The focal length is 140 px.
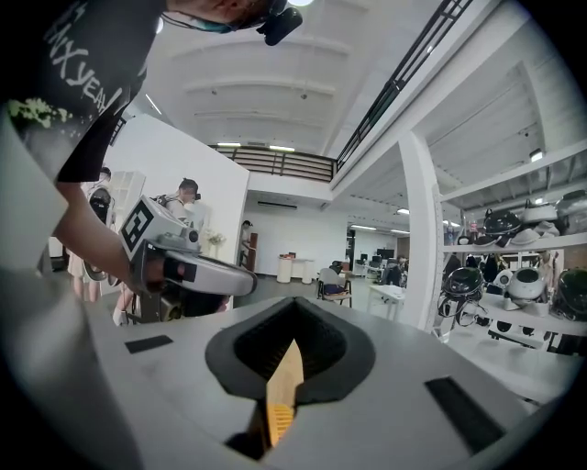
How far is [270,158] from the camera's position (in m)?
3.459

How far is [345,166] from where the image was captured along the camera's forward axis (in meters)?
2.510

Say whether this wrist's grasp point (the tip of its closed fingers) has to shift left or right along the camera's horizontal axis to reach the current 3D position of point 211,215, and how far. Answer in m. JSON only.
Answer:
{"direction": "left", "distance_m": 1.096}

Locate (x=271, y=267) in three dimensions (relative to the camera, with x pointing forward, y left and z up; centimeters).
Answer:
(420.1, 73.7, -109.6)

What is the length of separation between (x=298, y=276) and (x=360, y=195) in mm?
3033

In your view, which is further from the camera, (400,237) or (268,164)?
(400,237)

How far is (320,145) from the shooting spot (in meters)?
5.174

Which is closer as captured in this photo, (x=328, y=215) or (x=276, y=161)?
(x=276, y=161)

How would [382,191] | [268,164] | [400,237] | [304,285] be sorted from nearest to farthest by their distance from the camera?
[382,191], [268,164], [304,285], [400,237]

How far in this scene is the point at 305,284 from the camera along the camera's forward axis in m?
4.010

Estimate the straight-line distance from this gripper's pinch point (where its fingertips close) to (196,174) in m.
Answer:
2.267

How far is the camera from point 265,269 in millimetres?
4185

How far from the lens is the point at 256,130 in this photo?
202.42 inches

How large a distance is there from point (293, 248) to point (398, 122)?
12.644 ft

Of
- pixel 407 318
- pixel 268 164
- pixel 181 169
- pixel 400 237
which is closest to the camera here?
pixel 407 318

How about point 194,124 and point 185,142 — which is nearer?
point 185,142

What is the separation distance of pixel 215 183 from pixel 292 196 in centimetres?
206.5

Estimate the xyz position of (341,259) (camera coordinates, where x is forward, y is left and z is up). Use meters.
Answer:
(4.392, -1.517, -0.888)

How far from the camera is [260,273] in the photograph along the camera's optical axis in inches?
163.81

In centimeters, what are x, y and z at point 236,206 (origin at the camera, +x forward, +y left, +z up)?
(172.3, 78.2, 34.7)

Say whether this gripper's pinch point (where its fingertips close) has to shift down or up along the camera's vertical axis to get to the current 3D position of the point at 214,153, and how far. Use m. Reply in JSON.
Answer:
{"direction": "up", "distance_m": 1.230}

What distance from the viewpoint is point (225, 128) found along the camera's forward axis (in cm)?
495.7

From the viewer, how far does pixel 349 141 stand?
2837 millimetres

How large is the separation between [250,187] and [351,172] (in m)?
2.330

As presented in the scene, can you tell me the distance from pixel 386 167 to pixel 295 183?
6.930 feet

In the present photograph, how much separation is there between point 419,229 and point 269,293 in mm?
2912

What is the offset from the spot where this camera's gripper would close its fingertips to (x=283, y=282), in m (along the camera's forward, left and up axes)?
(3.823, 0.339, -1.415)
